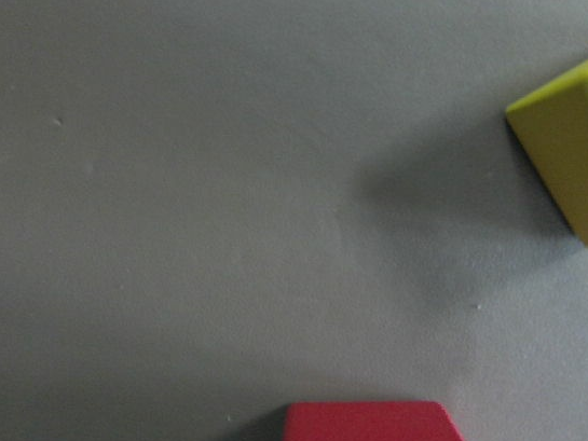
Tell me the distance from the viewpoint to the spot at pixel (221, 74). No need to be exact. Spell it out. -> one hundred fifty-eight millimetres
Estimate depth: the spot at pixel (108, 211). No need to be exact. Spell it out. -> one hundred sixty-one millimetres
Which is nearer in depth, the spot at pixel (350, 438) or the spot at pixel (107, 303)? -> the spot at pixel (350, 438)
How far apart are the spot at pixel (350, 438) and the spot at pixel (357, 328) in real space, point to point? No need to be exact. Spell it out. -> thirty-five millimetres
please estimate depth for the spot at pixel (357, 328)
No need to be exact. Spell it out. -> one hundred fifty-nine millimetres
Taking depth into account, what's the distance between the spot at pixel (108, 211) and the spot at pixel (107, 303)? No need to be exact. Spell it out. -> thirty millimetres
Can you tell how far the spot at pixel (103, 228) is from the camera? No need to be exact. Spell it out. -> one hundred sixty-two millimetres
